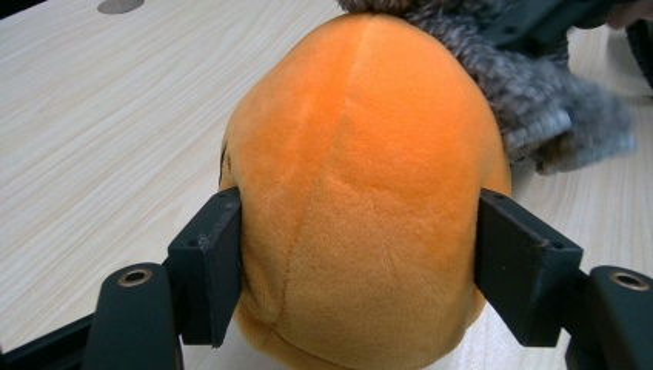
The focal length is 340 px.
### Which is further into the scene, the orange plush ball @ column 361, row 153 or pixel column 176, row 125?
pixel column 176, row 125

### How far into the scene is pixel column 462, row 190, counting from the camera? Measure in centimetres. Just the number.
7.8

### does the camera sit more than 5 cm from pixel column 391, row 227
Yes.

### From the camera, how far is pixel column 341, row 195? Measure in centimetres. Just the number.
7.0

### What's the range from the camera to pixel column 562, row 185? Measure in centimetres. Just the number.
20.9

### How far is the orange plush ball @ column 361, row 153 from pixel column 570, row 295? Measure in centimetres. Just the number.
4.7

